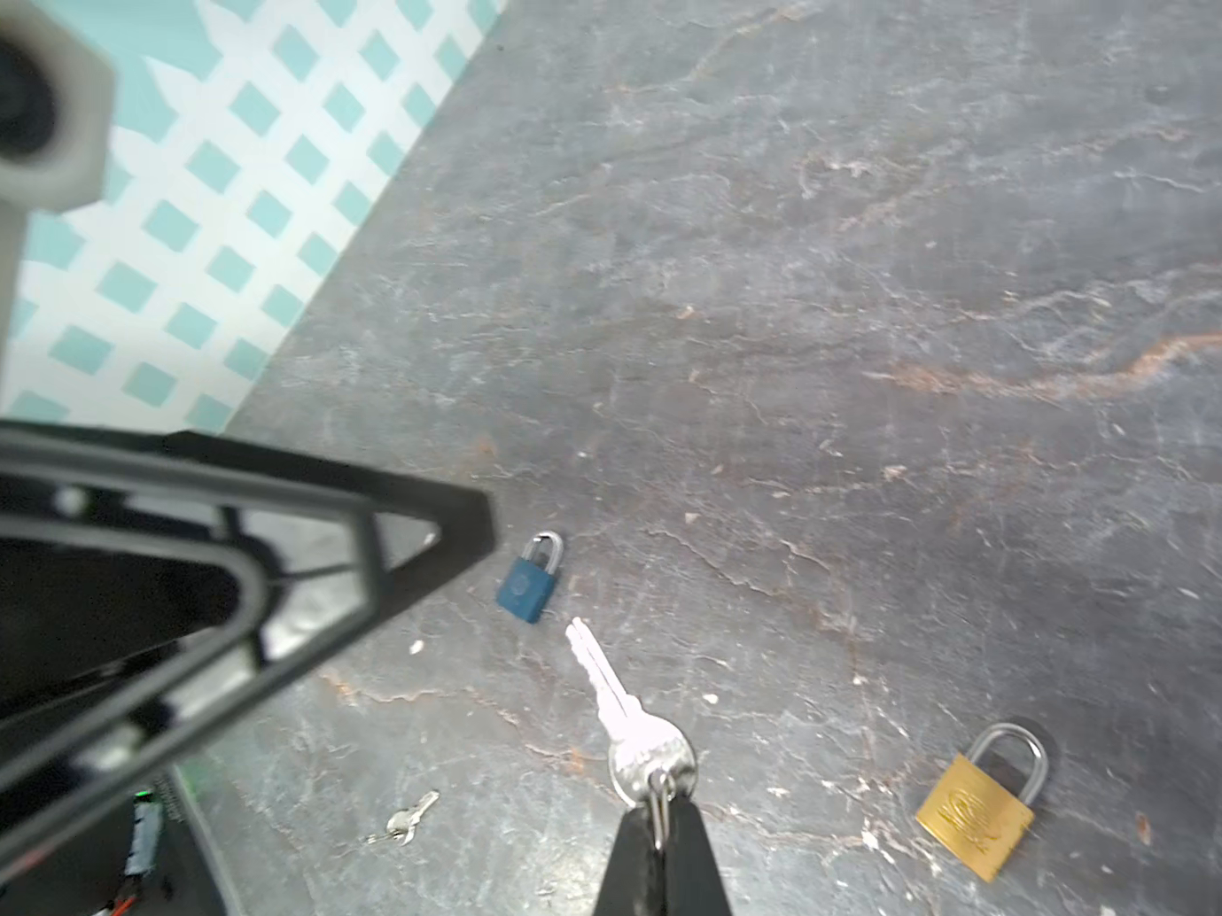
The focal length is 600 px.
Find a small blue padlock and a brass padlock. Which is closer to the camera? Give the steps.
Small blue padlock: pixel (529, 582), depth ≈ 29.1 cm
Brass padlock: pixel (976, 812), depth ≈ 18.0 cm
Depths: 18.0 < 29.1
Closer: brass padlock
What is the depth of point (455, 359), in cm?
40.0
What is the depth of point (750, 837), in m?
0.215
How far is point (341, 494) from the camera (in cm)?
7.5
